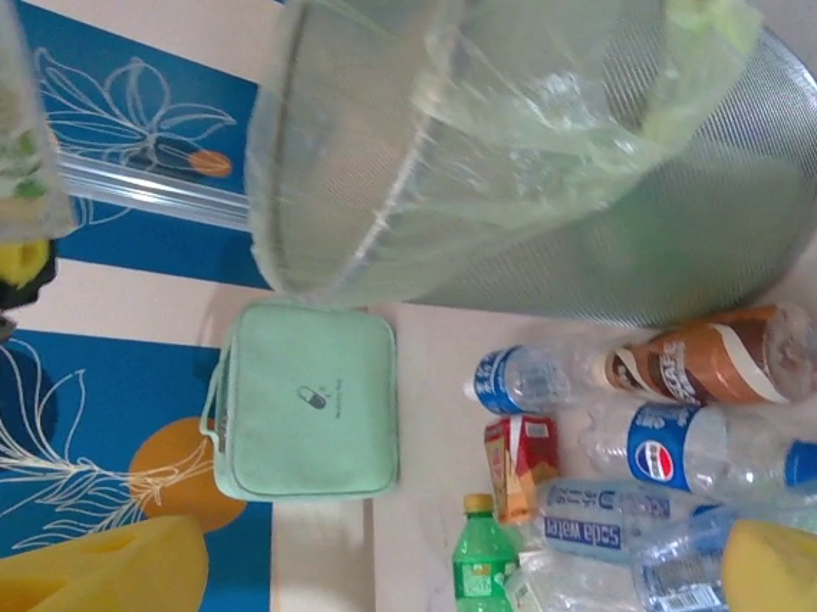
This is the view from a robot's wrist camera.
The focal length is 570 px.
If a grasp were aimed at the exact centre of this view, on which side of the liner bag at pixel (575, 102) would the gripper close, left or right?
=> left
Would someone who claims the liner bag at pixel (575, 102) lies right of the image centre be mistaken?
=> no
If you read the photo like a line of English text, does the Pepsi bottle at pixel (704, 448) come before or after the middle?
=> after
